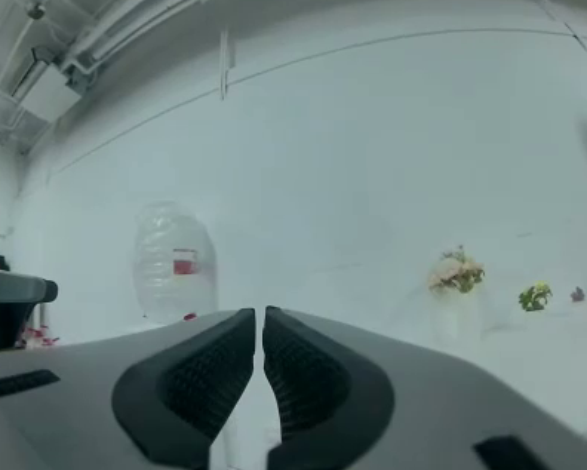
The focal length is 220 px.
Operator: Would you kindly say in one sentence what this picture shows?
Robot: It shows a robot gripper's view of a mostly white indoor space, with a plastic-looking wrapped bundle on one side and a few flowers on the other.
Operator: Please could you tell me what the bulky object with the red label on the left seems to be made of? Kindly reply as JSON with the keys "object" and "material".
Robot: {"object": "bulky object with a red label", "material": "translucent plastic, at least on the outside"}
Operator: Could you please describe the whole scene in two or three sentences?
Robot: A dark two-fingered gripper reaches up from the bottom of the view, in front of a large white wall. A bulky, translucent wrapped object with a red label is on the left, and some flowers and small plants are on the right. Pipes and a boxy white unit can be seen near the ceiling at the upper left.
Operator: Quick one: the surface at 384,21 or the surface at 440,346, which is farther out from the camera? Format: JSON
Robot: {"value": "surface at 384,21"}
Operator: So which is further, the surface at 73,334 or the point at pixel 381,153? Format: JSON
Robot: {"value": "surface at 73,334"}
